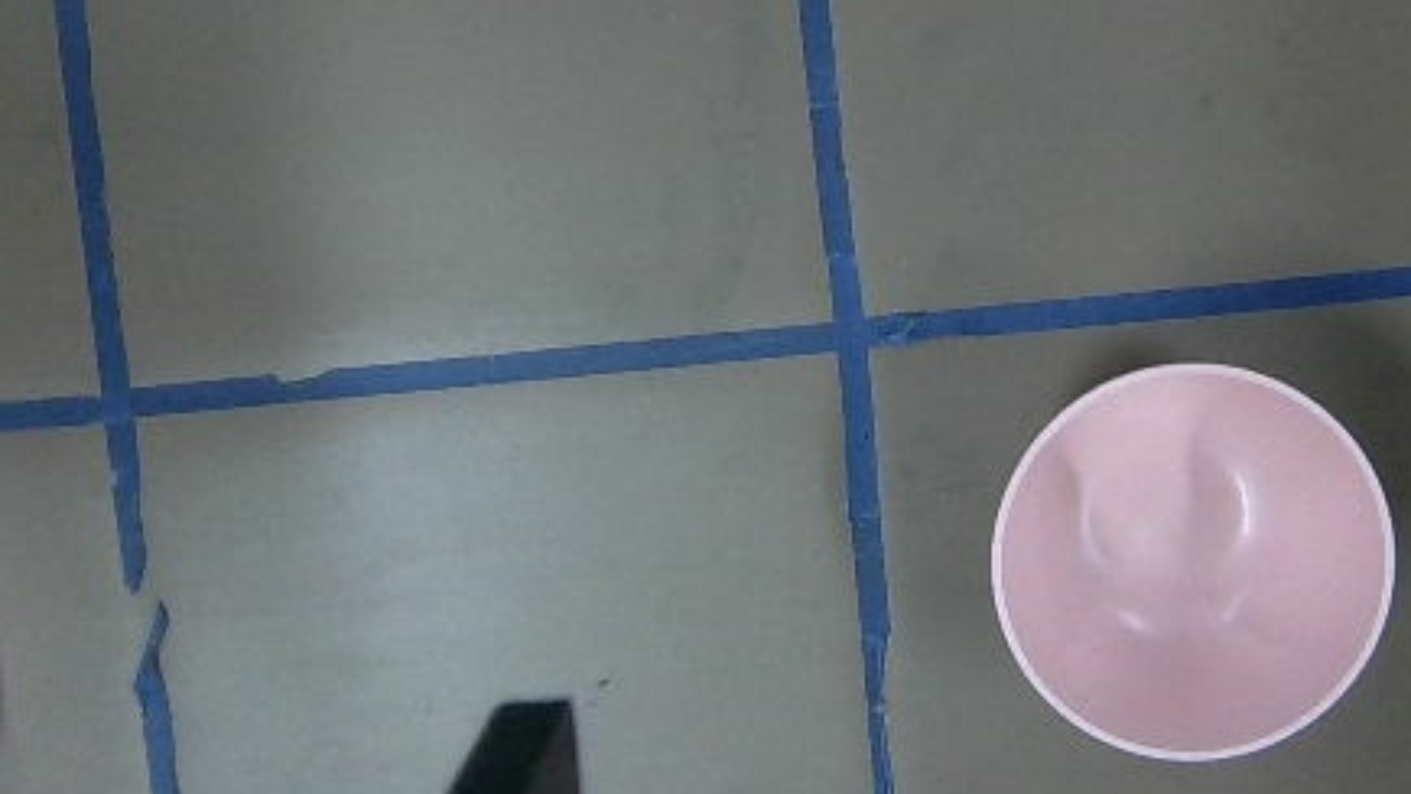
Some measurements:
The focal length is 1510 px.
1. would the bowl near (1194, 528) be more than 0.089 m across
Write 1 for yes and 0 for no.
1
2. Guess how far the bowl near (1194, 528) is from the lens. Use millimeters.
494 mm
